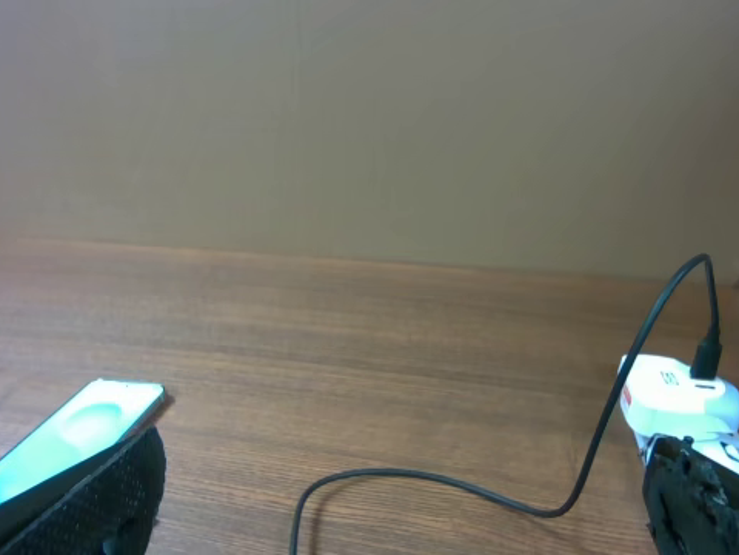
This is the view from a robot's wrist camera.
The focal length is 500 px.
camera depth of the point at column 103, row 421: 38 cm
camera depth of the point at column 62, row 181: 71 cm
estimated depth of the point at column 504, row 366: 44 cm
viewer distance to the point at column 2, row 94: 67 cm
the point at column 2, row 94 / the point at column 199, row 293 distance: 39 cm
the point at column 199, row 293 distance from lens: 59 cm
